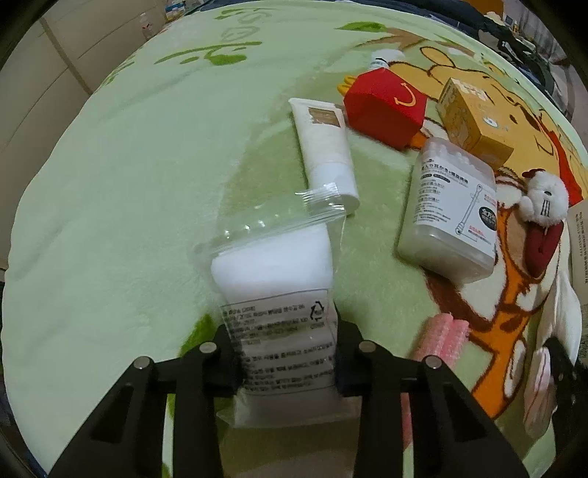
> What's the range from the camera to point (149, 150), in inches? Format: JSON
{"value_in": 6.4}
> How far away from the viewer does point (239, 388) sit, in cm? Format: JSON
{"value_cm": 7.1}
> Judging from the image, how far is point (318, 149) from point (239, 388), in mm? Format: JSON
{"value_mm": 128}
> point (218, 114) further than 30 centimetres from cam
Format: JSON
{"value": false}
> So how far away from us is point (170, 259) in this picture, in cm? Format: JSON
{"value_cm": 13.2}
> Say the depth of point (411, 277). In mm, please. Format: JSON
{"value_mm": 120}
